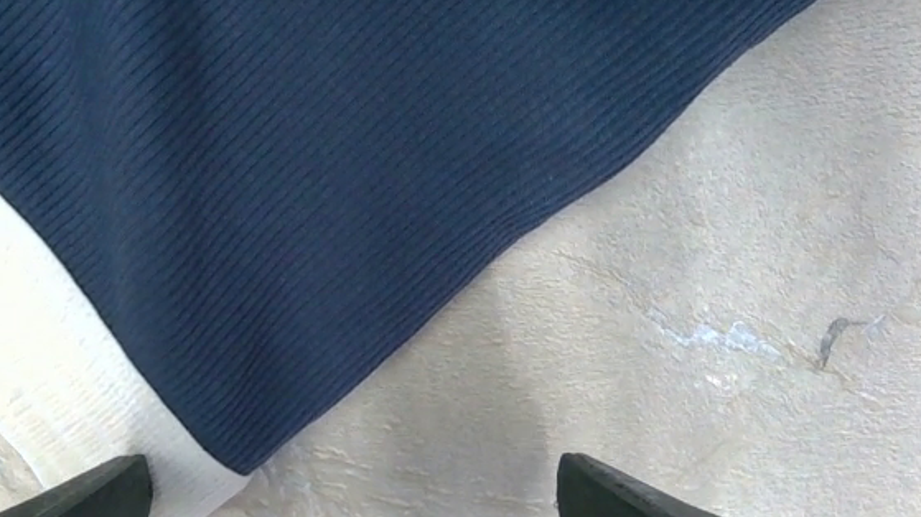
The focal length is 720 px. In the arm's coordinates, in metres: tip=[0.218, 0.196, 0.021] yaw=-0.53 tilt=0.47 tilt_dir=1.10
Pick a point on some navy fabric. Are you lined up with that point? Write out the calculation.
Navy fabric: pixel (285, 86)
Going straight down, the gripper lands at: (349, 429)
Gap right in the image ≈ -0.011 m
Gap up in the image ≈ 0.075 m
Image right, in the arm's axes = (cos(yaw), sin(yaw)) = (cos(-0.53), sin(-0.53)) = (0.863, -0.506)
Image up, in the arm's axes = (-sin(yaw), cos(yaw)) = (0.506, 0.863)
Move = gap right × image right + gap up × image up = -0.011 × (0.863, -0.506) + 0.075 × (0.506, 0.863) = (0.028, 0.070) m
Target = tip + move = (0.218, 0.196) + (0.028, 0.070) = (0.246, 0.266) m
Length of the move = √(0.028² + 0.070²) = 0.075 m
Lined up (within 0.02 m)? 0.075 ≥ 0.02, so no
